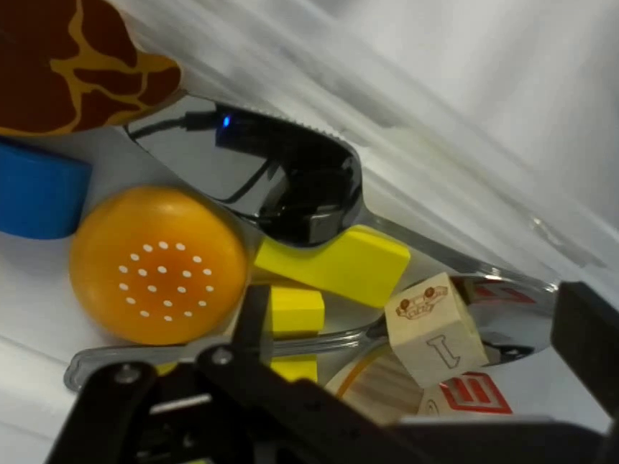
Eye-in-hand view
Give me the depth of the brown meat-shaped toy near [14, 54]. Roughly is fine. 7 inches
Estimate depth: the surface at [36, 248]. Roughly is fine. 9 inches
distance the surface at [305, 263] and the surface at [36, 248]
Roughly is fine. 4 inches
the depth at the blue cylinder near [31, 191]? Roughly is fine. 8 inches
